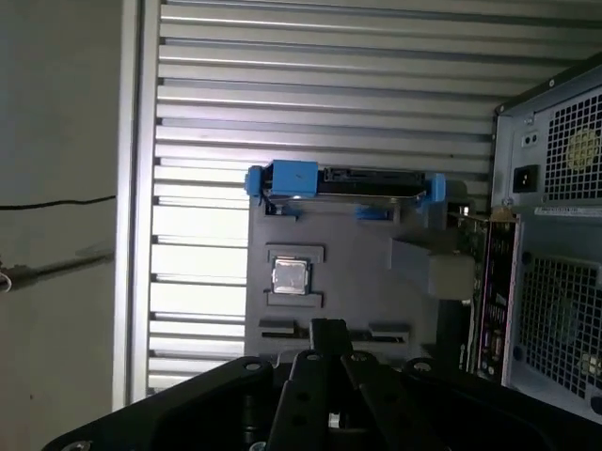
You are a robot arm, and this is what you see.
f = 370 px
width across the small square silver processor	34 millimetres
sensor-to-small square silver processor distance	358 millimetres
